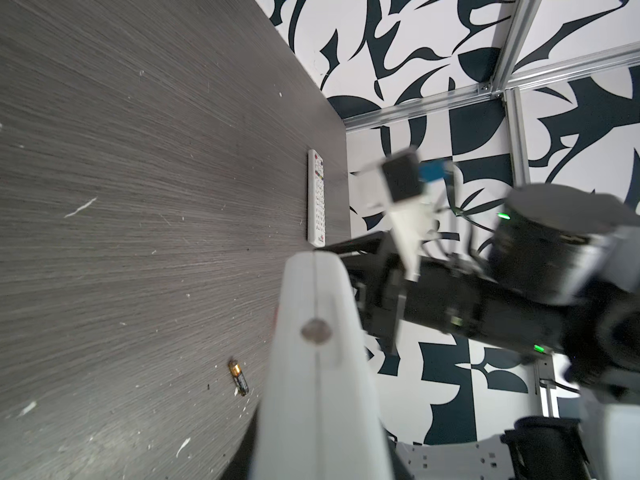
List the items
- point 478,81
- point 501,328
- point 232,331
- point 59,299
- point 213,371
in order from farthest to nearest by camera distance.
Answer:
1. point 478,81
2. point 232,331
3. point 213,371
4. point 501,328
5. point 59,299

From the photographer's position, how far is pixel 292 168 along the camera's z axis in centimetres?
48.6

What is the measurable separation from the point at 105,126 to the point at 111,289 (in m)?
0.12

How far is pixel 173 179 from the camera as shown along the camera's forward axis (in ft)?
0.83

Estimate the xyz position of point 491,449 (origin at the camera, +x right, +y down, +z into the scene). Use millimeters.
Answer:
(239, 274, 394)

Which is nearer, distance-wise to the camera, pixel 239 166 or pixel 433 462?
pixel 239 166

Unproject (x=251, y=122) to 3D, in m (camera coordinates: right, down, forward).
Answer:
(-0.098, -0.158, 0.376)

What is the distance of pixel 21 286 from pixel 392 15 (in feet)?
2.08

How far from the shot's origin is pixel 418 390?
79.4cm

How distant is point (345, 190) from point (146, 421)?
2.186 ft

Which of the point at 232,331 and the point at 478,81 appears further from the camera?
the point at 478,81

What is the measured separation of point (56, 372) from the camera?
17.0 centimetres

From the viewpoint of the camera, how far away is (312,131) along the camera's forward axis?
1.905ft

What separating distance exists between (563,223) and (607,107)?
0.79 m

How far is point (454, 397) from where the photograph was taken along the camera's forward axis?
759mm

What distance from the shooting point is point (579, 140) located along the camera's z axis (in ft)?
2.19

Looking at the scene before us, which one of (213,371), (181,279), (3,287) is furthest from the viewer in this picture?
(213,371)

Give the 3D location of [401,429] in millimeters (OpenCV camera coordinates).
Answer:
(236, 514, 809)

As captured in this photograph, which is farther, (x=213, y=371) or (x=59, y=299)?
(x=213, y=371)

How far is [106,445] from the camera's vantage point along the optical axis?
19.5 cm

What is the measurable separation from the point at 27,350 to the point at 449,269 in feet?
0.95

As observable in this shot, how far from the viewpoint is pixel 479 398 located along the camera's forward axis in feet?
2.42

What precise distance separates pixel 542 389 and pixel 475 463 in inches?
15.96
